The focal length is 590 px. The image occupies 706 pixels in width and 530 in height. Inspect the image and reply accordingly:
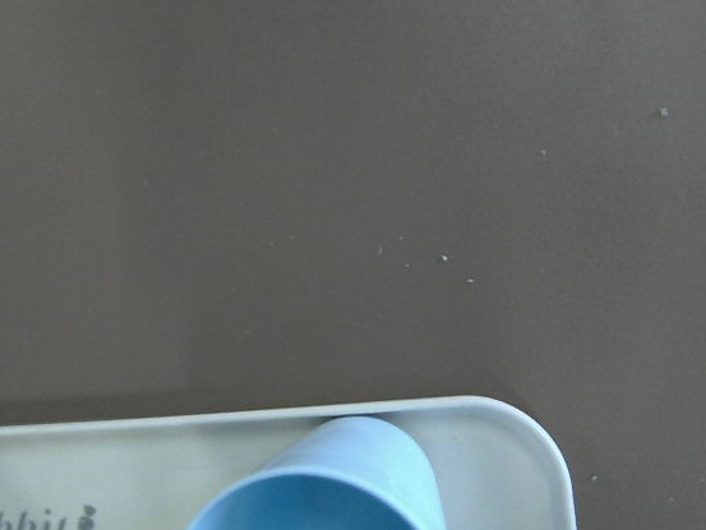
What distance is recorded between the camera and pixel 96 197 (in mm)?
253

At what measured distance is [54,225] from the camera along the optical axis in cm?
25.6

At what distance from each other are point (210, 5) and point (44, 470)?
20.7 centimetres

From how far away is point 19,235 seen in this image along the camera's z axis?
0.259 metres

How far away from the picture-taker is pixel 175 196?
0.810 feet

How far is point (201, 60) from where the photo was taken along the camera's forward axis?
9.61 inches

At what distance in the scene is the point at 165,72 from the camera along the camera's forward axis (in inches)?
9.72

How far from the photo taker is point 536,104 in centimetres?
22.1

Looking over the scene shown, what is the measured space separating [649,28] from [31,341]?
280 millimetres

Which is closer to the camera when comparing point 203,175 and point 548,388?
point 548,388

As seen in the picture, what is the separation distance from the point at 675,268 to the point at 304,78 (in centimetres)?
16.0

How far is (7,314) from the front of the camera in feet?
0.856

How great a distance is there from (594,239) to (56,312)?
0.222 m

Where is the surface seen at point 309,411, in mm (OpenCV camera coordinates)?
(-17, 57, 231)

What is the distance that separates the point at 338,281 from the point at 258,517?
89 millimetres

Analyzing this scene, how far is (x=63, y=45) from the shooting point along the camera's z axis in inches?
10.03

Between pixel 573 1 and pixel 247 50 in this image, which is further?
pixel 247 50

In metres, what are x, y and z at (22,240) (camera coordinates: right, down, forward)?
(-0.143, -0.011, 0.259)

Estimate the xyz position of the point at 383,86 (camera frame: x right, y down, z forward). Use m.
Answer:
(0.012, -0.071, 0.231)

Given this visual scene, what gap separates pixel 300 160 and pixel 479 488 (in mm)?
145
